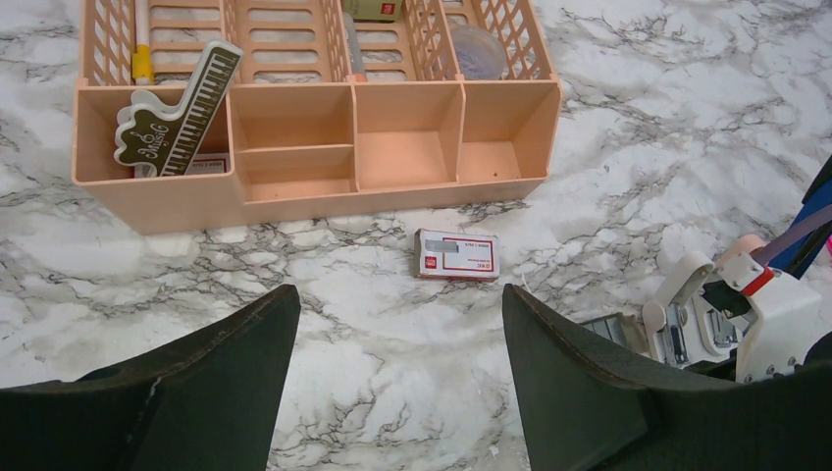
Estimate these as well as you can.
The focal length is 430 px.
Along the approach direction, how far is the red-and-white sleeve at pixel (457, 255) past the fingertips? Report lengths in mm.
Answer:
131
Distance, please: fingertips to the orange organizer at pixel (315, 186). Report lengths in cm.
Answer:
21.5
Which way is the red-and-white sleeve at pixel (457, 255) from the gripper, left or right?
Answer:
right
